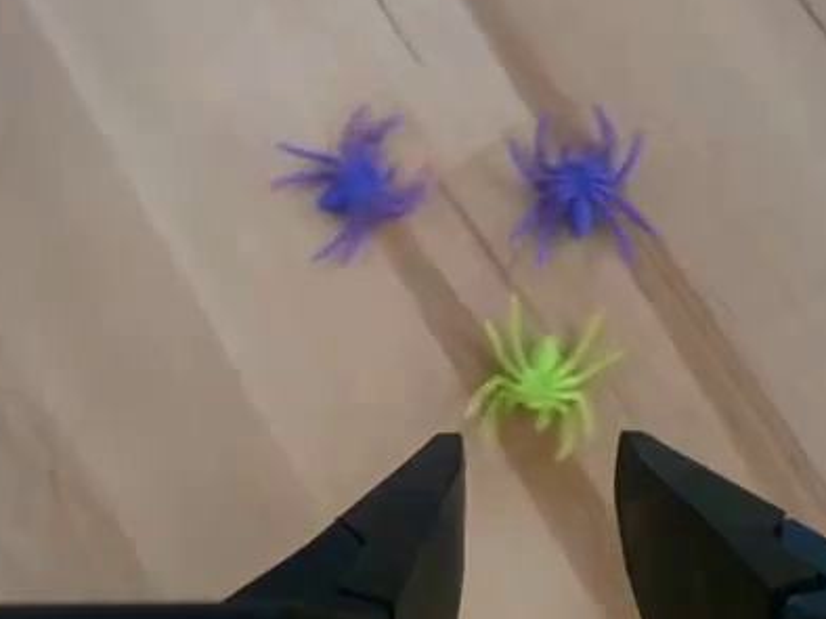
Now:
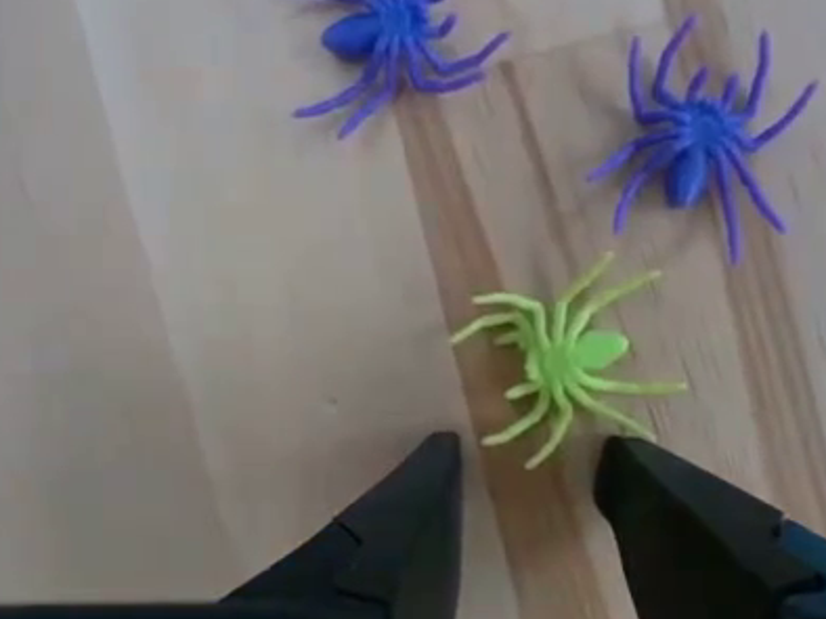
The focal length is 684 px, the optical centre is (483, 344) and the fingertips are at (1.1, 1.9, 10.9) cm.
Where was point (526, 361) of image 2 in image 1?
[517, 381]
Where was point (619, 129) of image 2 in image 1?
[525, 198]
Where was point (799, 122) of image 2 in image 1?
[644, 155]
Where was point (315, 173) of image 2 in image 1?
[335, 293]
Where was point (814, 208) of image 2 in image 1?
[677, 208]
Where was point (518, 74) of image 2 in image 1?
[448, 185]
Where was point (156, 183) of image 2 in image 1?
[243, 327]
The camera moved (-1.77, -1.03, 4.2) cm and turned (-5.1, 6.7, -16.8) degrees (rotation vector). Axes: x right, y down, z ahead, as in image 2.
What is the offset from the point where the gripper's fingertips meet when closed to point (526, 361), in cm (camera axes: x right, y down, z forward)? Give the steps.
In image 1: (517, 381)
Lens distortion: small
With the camera's turn undone = (517, 381) rotated by (5.1, -6.7, 16.8) degrees = (435, 317)
Shift in x = 435 - 526 = -91 px
Pixels from centre = 435 - 483 = -48 px
Depth = (focal length * move right - pixels from centre * move ahead) / shift = (684 * (-1.77) - (-48) * 4.2) / (-91) = (-1210.68 - (-201.6)) / (-91) = -1009.08 / (-91) = 11.1 cm
Right of the camera = (x - centre x) * depth / focal length = (526 - 483) * 11.1 / 684 = 0.7 cm
Down from the camera = (y - centre y) * depth / focal length = (361 - 344) * 11.1 / 684 = 0.3 cm
Offset = (right, down, depth) - fingertips = (0.7, 0.3, 11.1) - (1.1, 1.9, 10.9) = (-0.4, -1.6, 0.2) cm
Would closing now pinch that exact spot? maybe
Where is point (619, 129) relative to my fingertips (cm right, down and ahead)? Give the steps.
In image 1: (525, 198)
Lens distortion: small
With the camera's turn undone = (525, 198) rotated by (5.1, -6.7, 16.8) degrees = (496, 142)
Shift in x = 496 - 619 = -123 px
Pixels from centre = 496 - 483 = 13 px
Depth = (focal length * move right - pixels from centre * move ahead) / shift = (684 * (-1.77) - 13 * 4.2) / (-123) = (-1210.68 - 54.6) / (-123) = -1265.28 / (-123) = 10.3 cm
Right of the camera = (x - centre x) * depth / focal length = (619 - 483) * 10.3 / 684 = 2.0 cm
Down from the camera = (y - centre y) * depth / focal length = (129 - 344) * 10.3 / 684 = -3.2 cm
Offset = (right, down, depth) - fingertips = (2.0, -3.2, 10.3) - (1.1, 1.9, 10.9) = (0.9, -5.1, -0.6) cm
Would closing now pinch that exact spot? no
